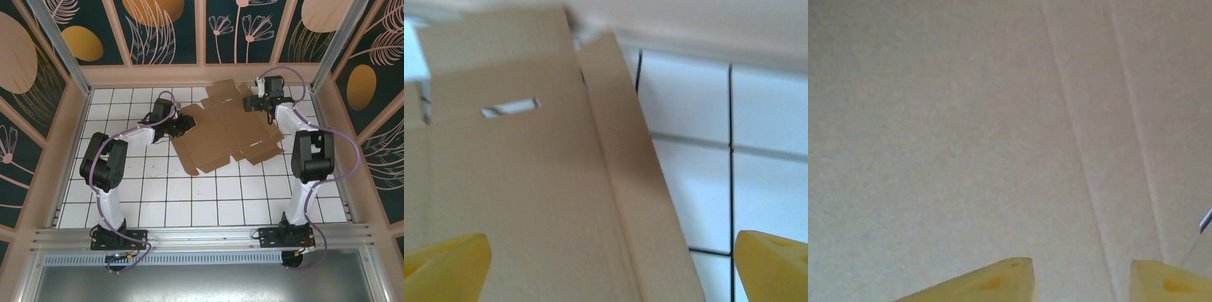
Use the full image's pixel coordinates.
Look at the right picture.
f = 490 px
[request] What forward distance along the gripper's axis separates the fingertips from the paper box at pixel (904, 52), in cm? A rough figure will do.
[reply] Something like 8cm.
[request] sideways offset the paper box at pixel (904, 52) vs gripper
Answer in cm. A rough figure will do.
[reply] Roughly 6cm to the left for the paper box at pixel (904, 52).
